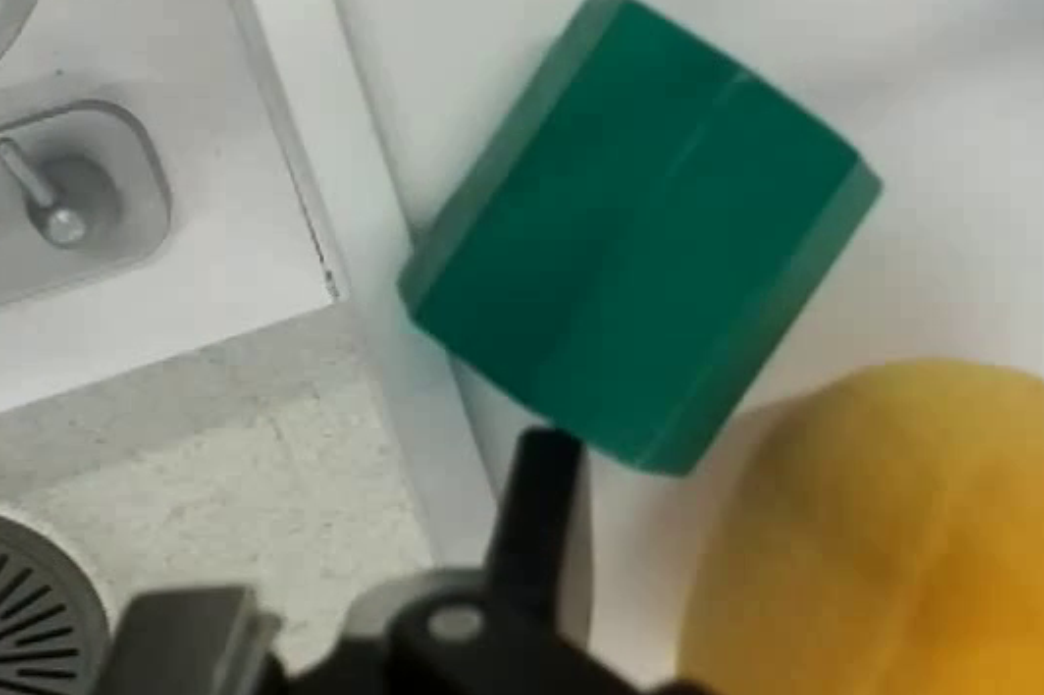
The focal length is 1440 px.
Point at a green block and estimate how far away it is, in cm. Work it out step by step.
Position in the image: (642, 230)
Endpoints: (518, 405), (751, 71)
Span in pixels = √((751 − 518)² + (405 − 71)²) = 407 px
True span ≈ 4.2 cm
Depth = focal length × true span / span in pixels = 1440 × 4.2 / 407 = 14.9 cm
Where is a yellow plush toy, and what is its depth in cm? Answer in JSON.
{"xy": [984, 576], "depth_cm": 15.1}
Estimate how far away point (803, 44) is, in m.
0.181
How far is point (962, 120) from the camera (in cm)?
19.1
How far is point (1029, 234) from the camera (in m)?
0.199
